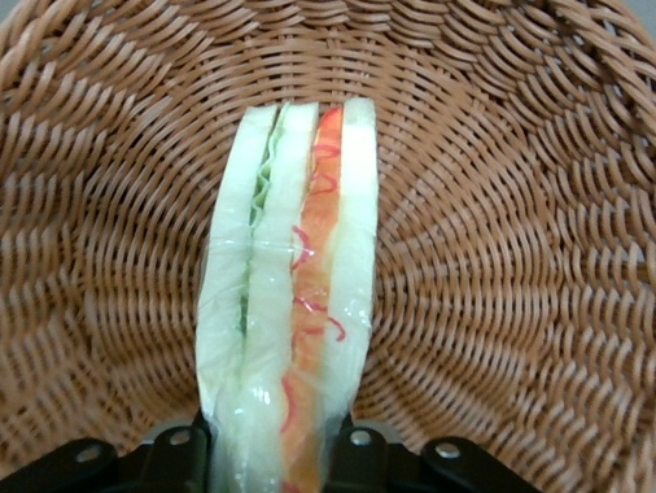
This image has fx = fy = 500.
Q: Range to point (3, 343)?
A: Somewhere near 201 millimeters.
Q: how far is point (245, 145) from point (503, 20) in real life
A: Just about 102 millimeters.
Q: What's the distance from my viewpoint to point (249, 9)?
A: Close to 193 millimeters.
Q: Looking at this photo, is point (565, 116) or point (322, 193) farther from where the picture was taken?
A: Farther: point (565, 116)
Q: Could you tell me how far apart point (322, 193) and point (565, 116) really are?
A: About 107 millimeters.
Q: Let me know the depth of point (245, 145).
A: Maybe 164 millimeters.
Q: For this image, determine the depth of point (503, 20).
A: I'd say 178 millimeters.
